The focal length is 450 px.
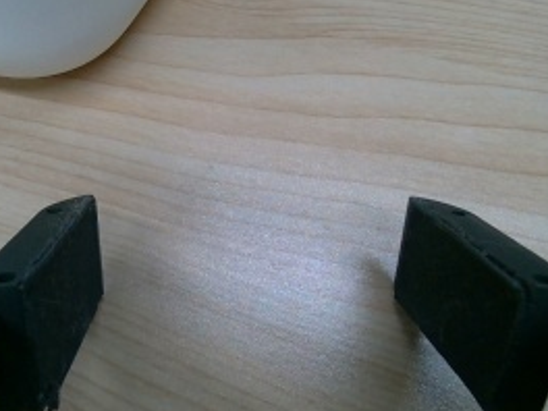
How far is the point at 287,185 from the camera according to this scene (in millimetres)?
120

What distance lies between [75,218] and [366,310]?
0.221 feet

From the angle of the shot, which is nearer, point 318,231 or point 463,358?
point 463,358

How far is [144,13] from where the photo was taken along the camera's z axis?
147 mm

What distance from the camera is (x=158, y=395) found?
91 mm

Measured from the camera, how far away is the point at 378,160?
12.8cm

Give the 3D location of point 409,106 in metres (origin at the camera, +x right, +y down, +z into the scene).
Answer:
(0.039, -0.029, 0.139)

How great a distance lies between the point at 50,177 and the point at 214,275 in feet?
0.168

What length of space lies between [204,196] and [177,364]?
0.042 metres

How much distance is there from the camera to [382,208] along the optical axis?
120 millimetres

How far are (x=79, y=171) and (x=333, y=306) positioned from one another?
7.3cm

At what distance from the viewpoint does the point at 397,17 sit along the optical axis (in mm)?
159

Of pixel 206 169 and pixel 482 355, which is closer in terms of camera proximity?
pixel 482 355

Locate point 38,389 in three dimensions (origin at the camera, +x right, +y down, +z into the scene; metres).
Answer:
(-0.032, 0.025, 0.057)

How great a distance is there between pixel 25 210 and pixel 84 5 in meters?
0.055

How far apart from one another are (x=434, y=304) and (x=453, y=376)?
1.08 inches

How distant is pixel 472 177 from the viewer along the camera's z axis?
129 mm

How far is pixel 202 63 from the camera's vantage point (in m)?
0.139

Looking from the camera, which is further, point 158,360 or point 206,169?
point 206,169

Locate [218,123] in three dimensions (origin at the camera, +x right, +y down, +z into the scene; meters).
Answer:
(-0.016, -0.023, 0.128)

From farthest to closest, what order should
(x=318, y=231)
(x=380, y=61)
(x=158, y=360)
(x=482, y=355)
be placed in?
1. (x=380, y=61)
2. (x=318, y=231)
3. (x=158, y=360)
4. (x=482, y=355)

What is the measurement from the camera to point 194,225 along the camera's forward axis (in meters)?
0.111

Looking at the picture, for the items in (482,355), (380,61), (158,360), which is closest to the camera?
(482,355)
